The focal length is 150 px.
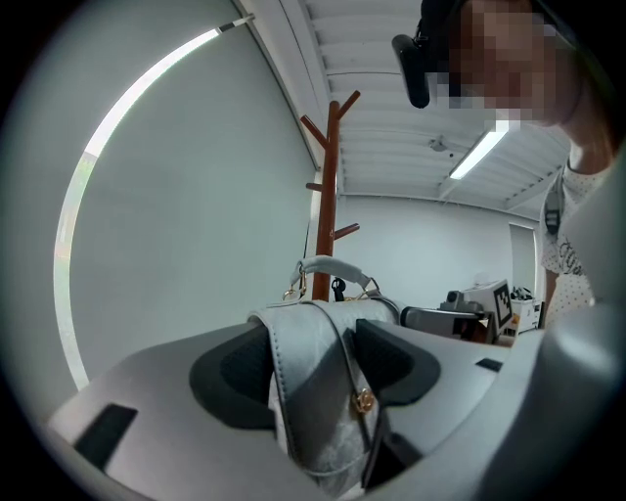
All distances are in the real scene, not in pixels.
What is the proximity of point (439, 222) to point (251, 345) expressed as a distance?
11.374ft

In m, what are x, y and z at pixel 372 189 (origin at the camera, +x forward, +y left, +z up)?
(2.721, -1.136, 1.201)

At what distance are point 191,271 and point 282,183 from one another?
870 millimetres

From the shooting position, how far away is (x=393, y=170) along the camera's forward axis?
7.144 ft

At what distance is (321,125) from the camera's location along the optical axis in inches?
50.00

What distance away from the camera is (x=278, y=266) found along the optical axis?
1128mm

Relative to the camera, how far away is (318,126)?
4.160ft

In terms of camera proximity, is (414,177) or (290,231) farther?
(414,177)

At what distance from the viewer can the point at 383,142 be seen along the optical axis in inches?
64.26

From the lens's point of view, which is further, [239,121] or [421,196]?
[421,196]

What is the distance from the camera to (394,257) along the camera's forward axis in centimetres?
252.9

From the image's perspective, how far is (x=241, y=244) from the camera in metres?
0.698

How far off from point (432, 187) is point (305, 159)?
2610 mm

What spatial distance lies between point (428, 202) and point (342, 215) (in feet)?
5.988

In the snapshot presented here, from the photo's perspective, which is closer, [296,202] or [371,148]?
[296,202]

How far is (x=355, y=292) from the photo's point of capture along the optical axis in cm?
259.5

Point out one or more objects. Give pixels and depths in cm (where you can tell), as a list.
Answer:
- handle (328, 270)
- coat rack (326, 195): 27.8 cm

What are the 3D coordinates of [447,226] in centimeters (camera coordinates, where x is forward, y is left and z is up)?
(234.4, -263.2, 45.7)
